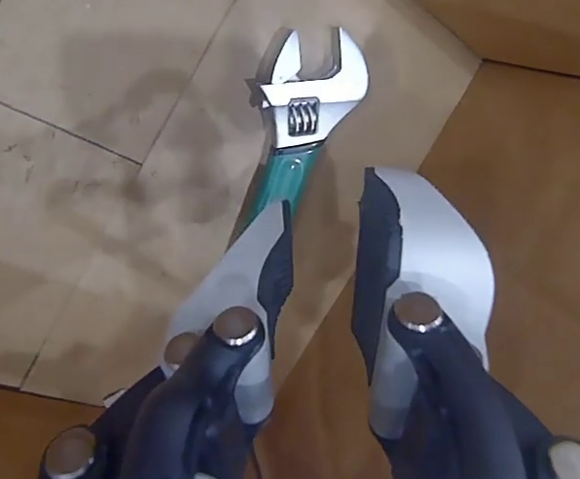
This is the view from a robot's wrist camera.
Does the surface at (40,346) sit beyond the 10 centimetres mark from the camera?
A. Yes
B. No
A. Yes
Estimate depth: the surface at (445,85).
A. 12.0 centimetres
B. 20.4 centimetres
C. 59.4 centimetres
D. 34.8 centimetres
B. 20.4 centimetres
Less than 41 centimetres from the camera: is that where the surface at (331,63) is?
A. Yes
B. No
A. Yes
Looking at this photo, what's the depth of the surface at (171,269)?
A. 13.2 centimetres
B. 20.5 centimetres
B. 20.5 centimetres
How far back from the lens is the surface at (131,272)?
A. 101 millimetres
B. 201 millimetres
B. 201 millimetres
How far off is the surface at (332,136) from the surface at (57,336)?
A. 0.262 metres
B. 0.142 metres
B. 0.142 metres
